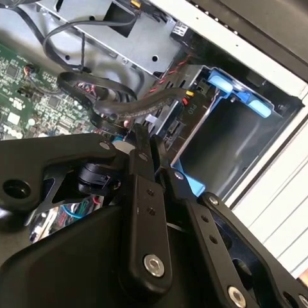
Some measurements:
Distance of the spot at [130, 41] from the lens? 21.2 centimeters
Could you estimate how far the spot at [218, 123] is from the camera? 27.9 centimeters
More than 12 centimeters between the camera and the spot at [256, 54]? yes
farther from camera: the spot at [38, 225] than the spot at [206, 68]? yes
